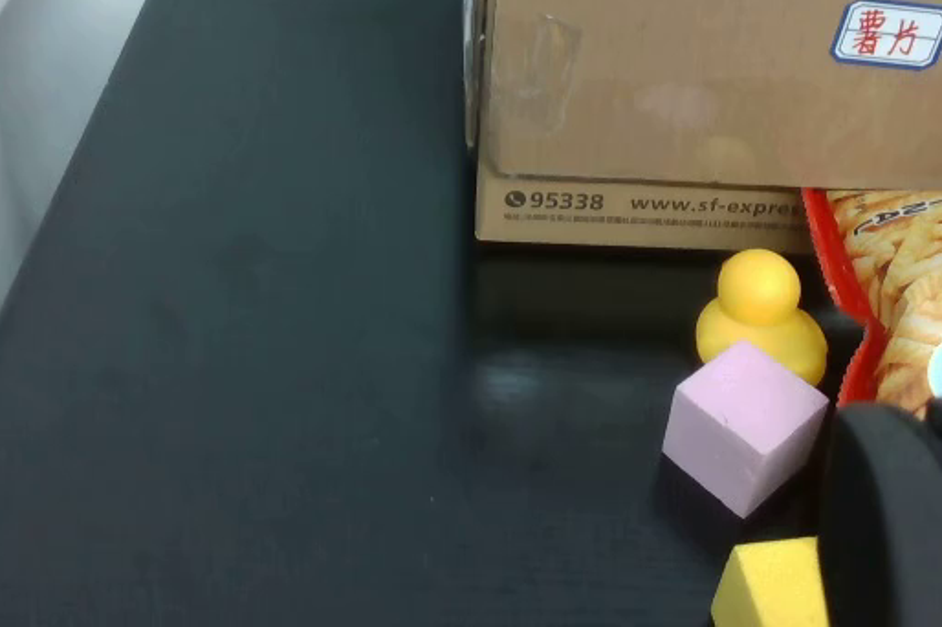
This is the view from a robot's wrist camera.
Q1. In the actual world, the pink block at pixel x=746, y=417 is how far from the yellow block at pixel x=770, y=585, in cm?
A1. In the real scene, the pink block at pixel x=746, y=417 and the yellow block at pixel x=770, y=585 are separated by 6.1 cm, point to point.

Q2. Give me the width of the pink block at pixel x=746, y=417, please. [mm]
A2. To fit around the pink block at pixel x=746, y=417, the fingers should spread 46 mm.

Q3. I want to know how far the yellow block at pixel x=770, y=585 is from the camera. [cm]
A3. From the lens, the yellow block at pixel x=770, y=585 is about 31.5 cm away.

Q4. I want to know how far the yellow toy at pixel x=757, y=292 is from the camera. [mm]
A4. The camera sees the yellow toy at pixel x=757, y=292 at a depth of 404 mm.

